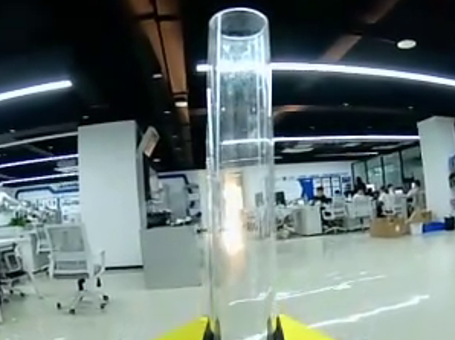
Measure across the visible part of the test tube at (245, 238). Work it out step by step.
Physical size: about 1.9 cm
Edge pixels: (212, 238), (274, 238)
Size in pixels = 274 - 212 = 62 px
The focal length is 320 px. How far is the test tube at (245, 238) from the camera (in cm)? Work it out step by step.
Depth = focal length * physical size / size in pixels = 320 * 1.9 / 62 = 9.8 cm
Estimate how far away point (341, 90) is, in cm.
494.9
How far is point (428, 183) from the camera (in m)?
5.559
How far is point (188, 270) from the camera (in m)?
3.719
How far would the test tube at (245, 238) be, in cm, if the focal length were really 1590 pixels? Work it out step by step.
Depth = focal length * physical size / size in pixels = 1590 * 1.9 / 62 = 48.7 cm
